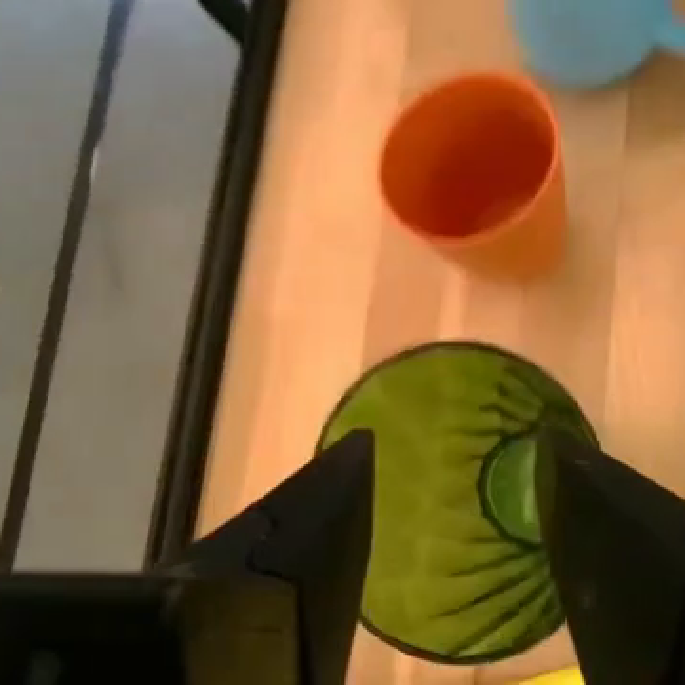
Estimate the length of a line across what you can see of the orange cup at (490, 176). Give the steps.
Physical size ≈ 7.9 cm
Edges: (381, 176), (562, 176)
Size in the image = 562 - 381 = 181 px
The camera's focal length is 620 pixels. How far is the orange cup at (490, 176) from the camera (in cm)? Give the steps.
Distance from the camera = focal length * physical size / size in the image = 620 * 7.9 / 181 = 27.1 cm
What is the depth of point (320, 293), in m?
0.39
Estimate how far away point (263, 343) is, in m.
0.40
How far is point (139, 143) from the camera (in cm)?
152.7
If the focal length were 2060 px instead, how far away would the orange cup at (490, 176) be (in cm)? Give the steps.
Distance from the camera = focal length * physical size / size in the image = 2060 * 7.9 / 181 = 89.9 cm
